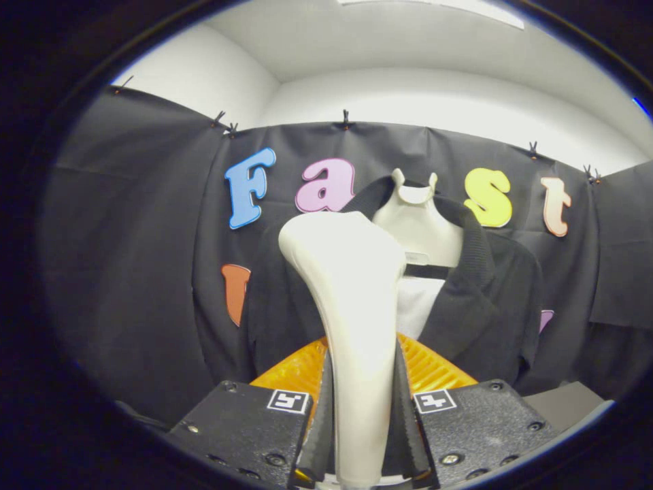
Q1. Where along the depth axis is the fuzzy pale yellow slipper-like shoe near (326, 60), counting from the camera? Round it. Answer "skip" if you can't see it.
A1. skip

